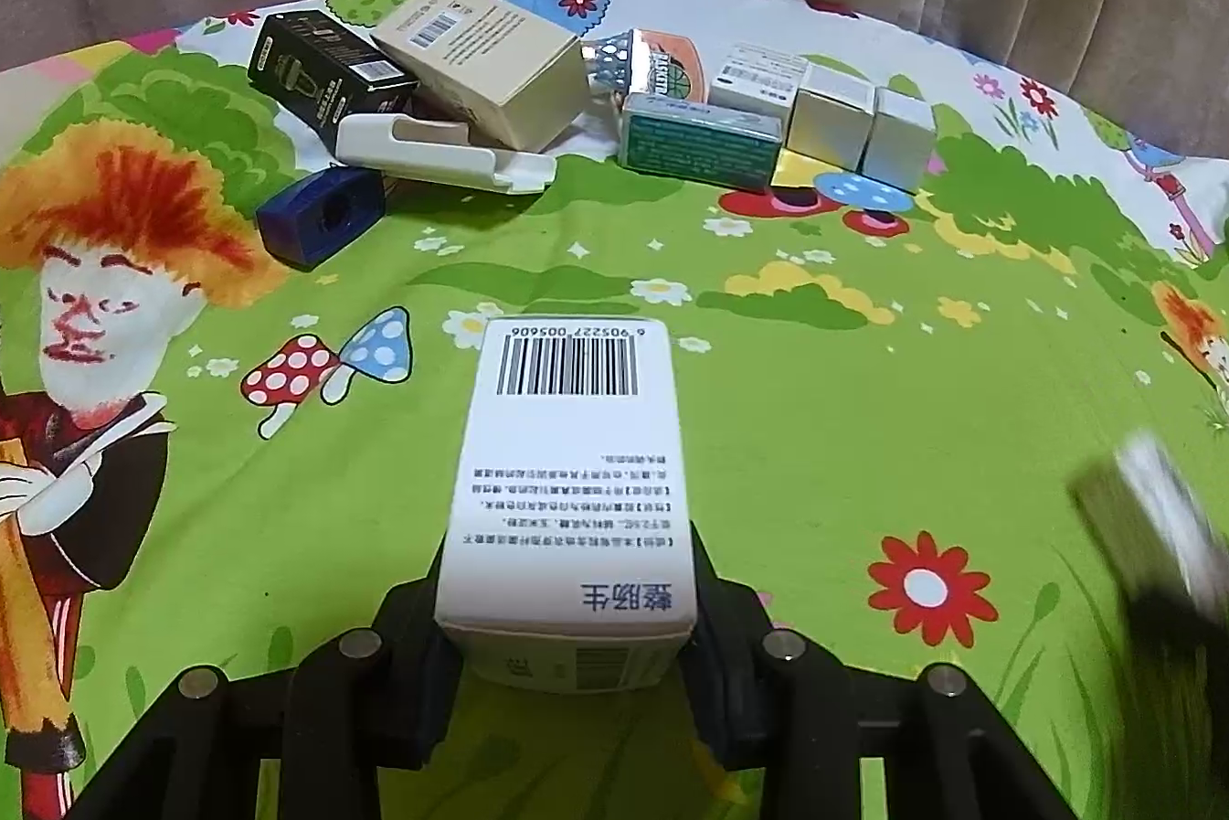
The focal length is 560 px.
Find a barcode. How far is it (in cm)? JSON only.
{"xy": [569, 366], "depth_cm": 10.9}
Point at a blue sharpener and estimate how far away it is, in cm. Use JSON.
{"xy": [322, 212], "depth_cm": 19.7}
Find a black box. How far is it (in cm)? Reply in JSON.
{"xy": [322, 70], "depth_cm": 21.1}
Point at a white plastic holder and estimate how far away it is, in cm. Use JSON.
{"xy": [440, 162], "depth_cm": 19.1}
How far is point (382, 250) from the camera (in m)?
0.207
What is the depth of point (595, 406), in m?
0.102
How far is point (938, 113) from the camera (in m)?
0.279
